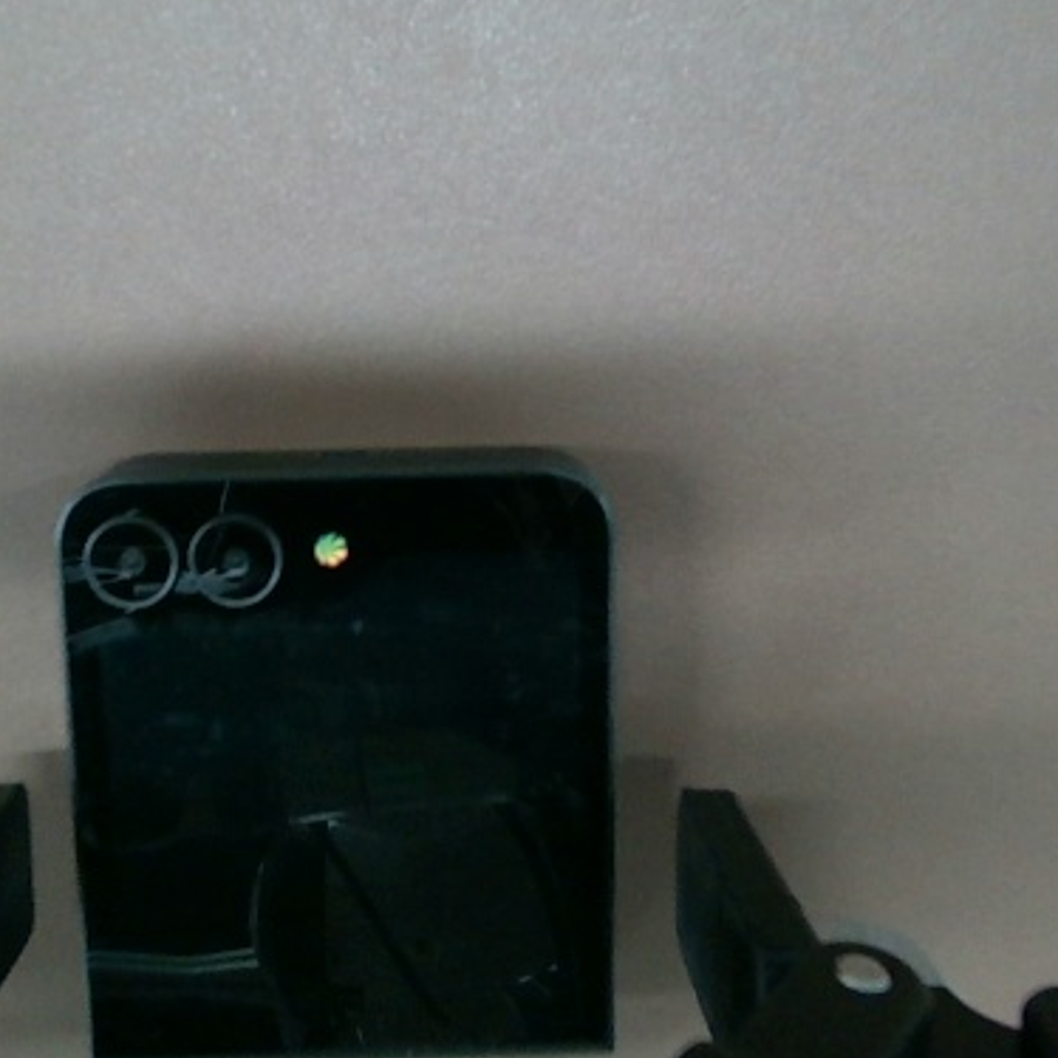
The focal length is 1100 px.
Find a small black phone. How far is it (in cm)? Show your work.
Location: (338, 657)
Endpoints: (75, 758), (610, 748)
Span in the image = √((610 - 75)² + (758 - 748)²) = 535 px
Real span ≈ 6.5 cm
Distance = focal length × real span / span in the image = 1100 × 6.5 / 535 = 13.4 cm
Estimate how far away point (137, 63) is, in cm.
14.1
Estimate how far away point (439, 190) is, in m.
0.14
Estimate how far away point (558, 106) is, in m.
0.14
